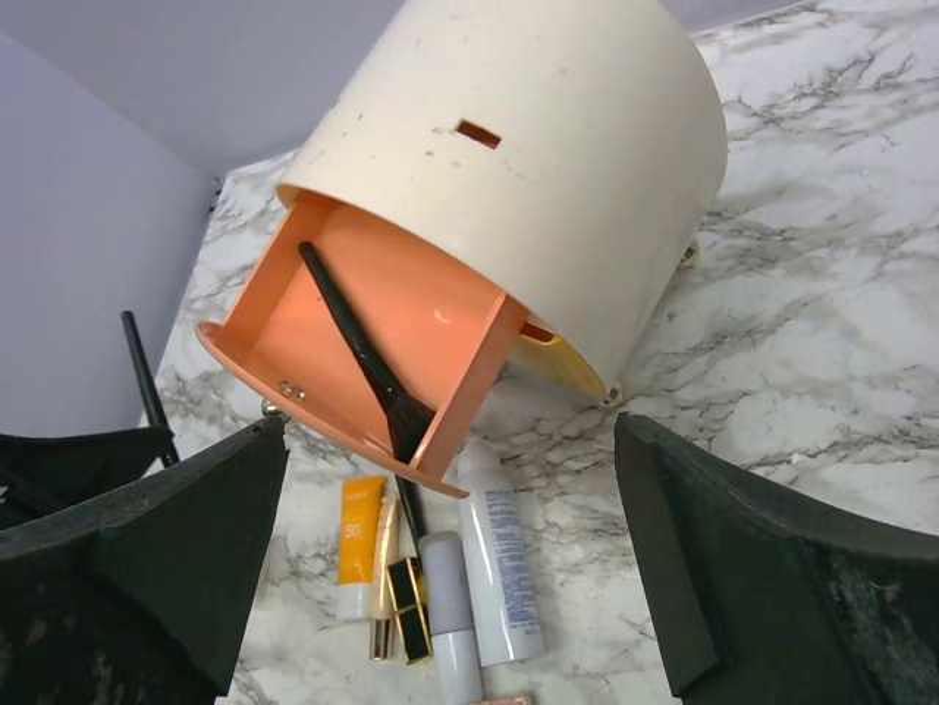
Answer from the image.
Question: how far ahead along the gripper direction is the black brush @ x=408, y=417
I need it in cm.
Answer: About 7.9 centimetres

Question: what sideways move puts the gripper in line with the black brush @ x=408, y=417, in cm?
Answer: Left: 2.6 centimetres

